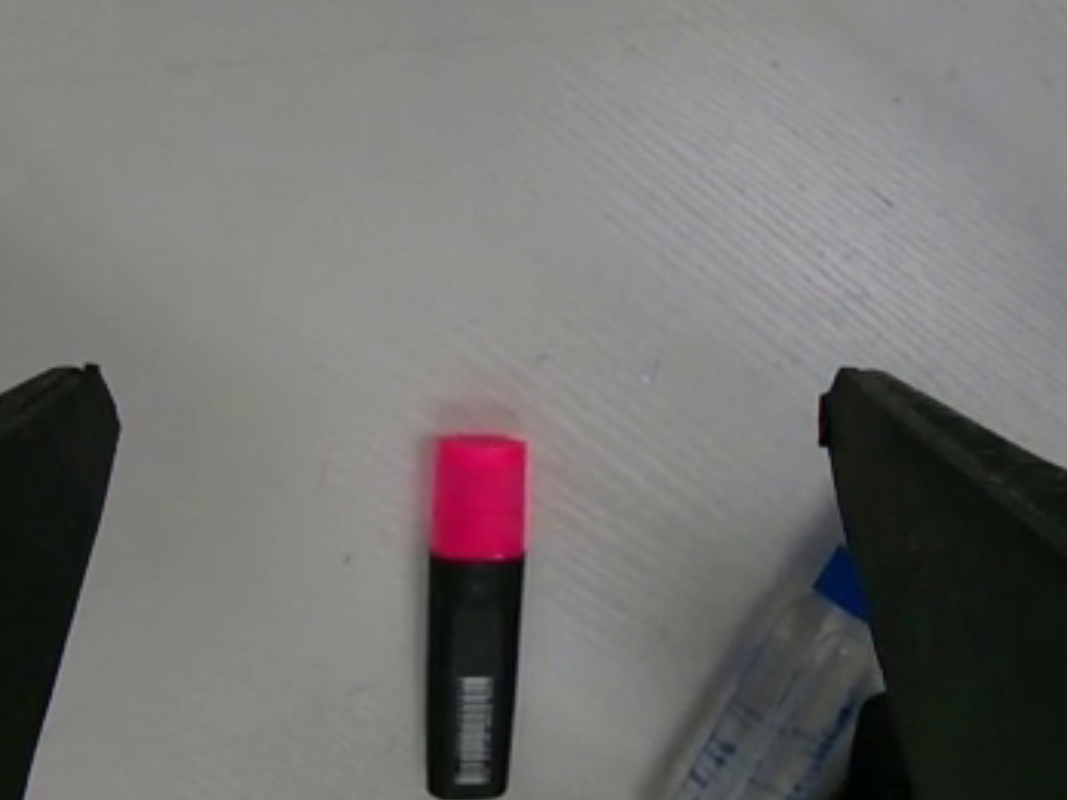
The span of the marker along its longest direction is 10cm.
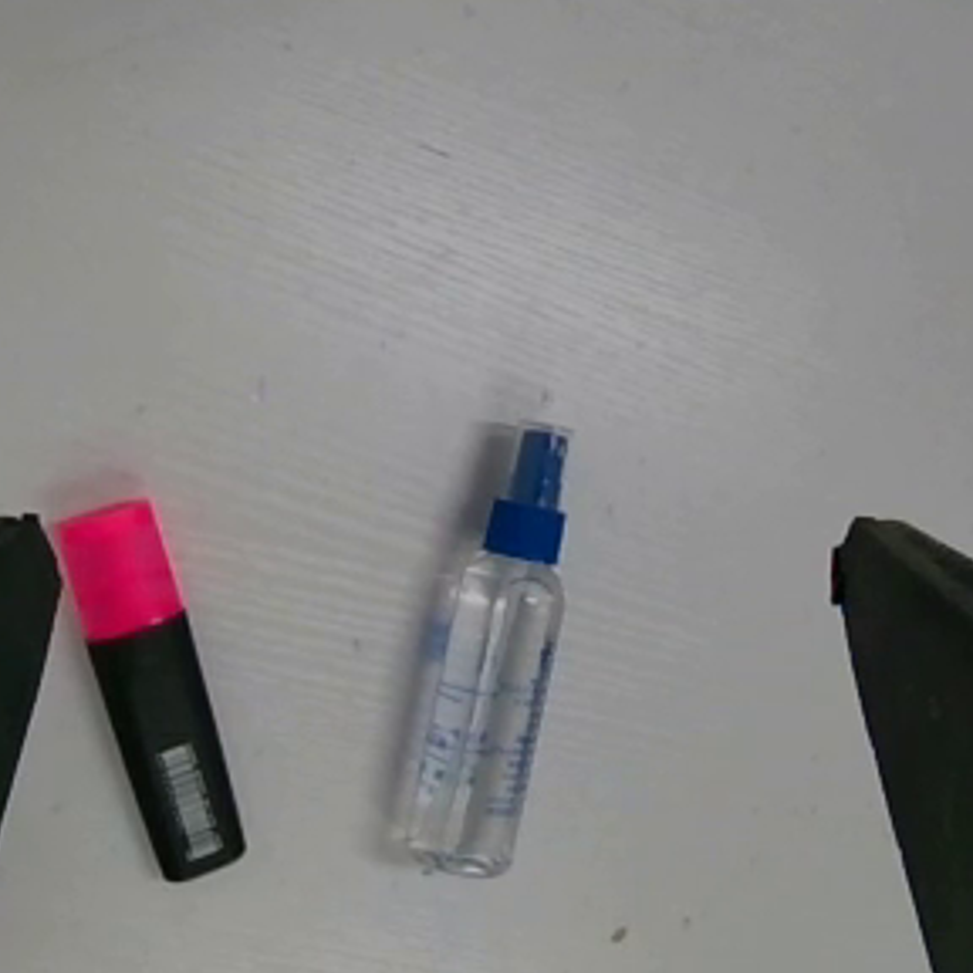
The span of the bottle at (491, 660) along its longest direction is 13cm.
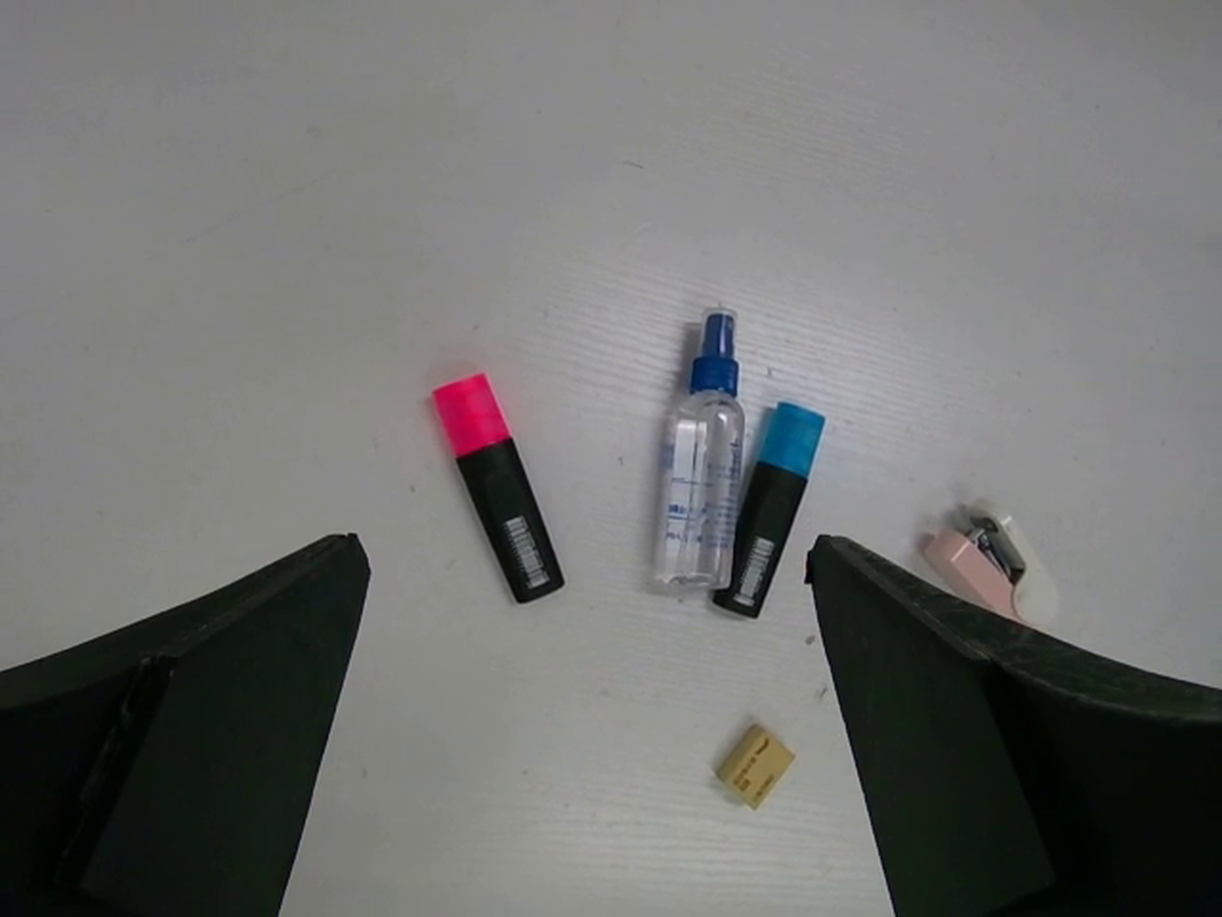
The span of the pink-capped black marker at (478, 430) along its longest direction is 10cm.
